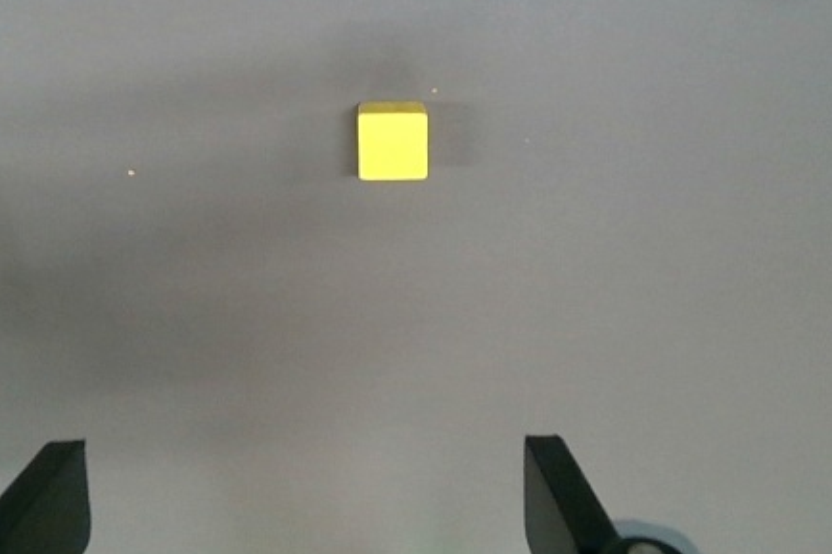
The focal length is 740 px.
does the yellow block fall within 0.2 m of gripper tips No
